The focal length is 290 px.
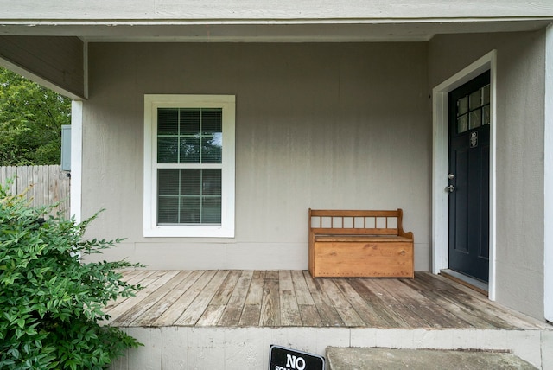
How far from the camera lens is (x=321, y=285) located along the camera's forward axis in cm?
269

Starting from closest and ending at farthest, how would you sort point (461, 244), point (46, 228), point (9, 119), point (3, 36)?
point (46, 228) < point (3, 36) < point (461, 244) < point (9, 119)

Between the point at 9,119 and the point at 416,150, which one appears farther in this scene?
the point at 9,119

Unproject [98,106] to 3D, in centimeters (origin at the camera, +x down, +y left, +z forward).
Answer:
(-88, 201, 331)

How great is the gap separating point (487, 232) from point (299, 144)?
195 cm

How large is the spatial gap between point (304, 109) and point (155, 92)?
1.69m

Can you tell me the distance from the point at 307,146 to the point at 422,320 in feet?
6.59

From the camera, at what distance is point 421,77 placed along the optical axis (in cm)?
332

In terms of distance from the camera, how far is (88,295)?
1512 mm

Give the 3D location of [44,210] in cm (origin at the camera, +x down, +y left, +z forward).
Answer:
(14, 132, 166)

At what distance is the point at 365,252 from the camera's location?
9.51 ft

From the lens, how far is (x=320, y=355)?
1.72 m

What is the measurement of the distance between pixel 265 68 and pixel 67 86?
207cm

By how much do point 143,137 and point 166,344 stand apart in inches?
90.5

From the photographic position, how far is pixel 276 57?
332 centimetres

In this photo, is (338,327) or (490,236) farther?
(490,236)

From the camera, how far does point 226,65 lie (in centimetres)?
332

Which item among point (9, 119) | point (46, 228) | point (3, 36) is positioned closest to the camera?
point (46, 228)

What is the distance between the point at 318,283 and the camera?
9.09ft

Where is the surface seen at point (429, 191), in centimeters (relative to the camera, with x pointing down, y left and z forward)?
(7, -171, 326)

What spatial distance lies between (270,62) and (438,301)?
2840 millimetres

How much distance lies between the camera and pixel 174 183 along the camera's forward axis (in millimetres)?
3330

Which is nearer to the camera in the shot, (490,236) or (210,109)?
(490,236)
